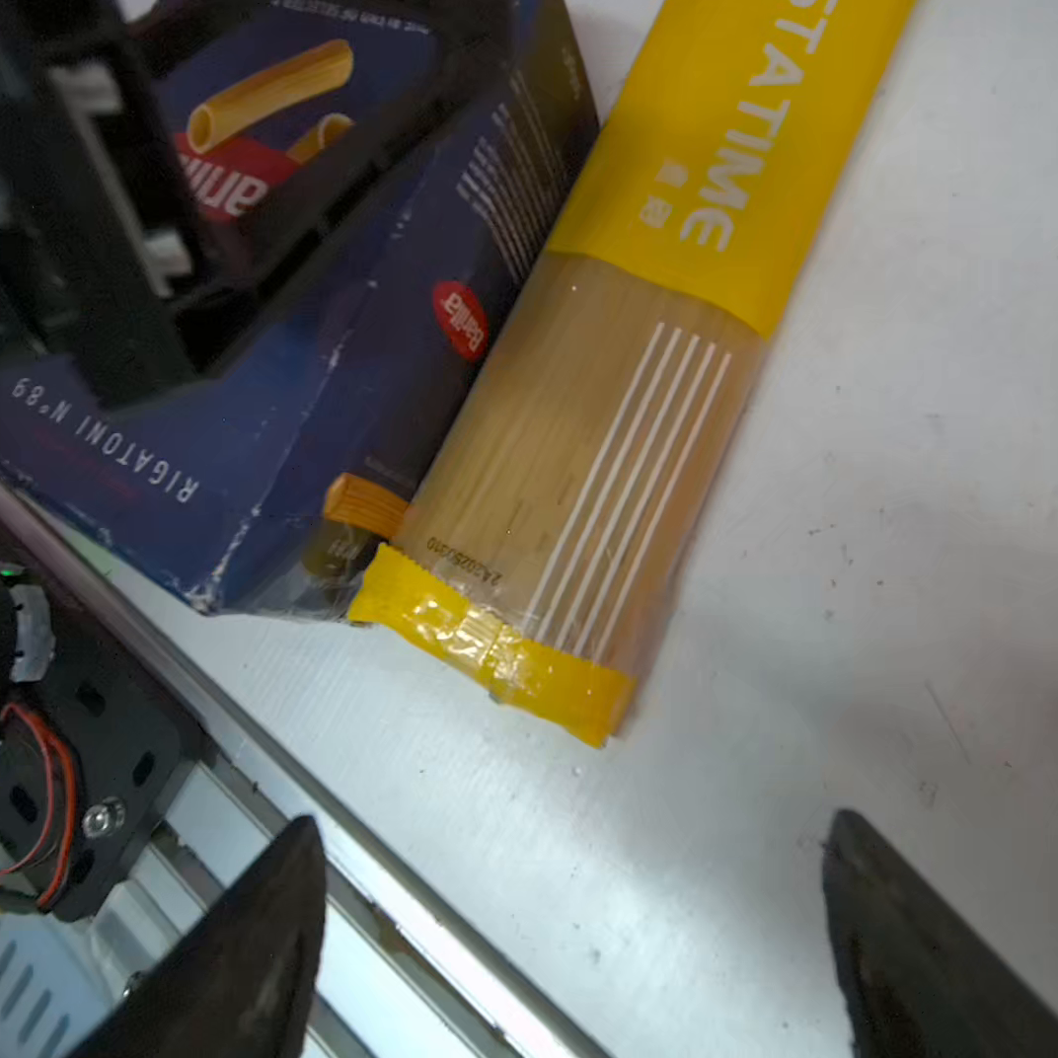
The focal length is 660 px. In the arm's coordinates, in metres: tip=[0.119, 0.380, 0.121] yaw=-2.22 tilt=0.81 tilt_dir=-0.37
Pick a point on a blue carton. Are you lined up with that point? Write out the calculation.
Blue carton: pixel (242, 487)
Going straight down, the gripper lands at: (658, 767)
Gap right in the image ≈ -0.095 m
Gap up in the image ≈ 0.067 m
Image right, in the arm's axes = (cos(yaw), sin(yaw)) = (cos(-2.22), sin(-2.22)) = (-0.605, -0.797)
Image up, in the arm's axes = (-sin(yaw), cos(yaw)) = (0.797, -0.605)
Move = gap right × image right + gap up × image up = -0.095 × (-0.605, -0.797) + 0.067 × (0.797, -0.605) = (0.111, 0.035) m
New position = tip + move = (0.119, 0.380) + (0.111, 0.035) = (0.230, 0.415) m
Length of the move = √(0.111² + 0.035²) = 0.116 m
Lined up (within 0.02 m)? 0.116 ≥ 0.02, so no
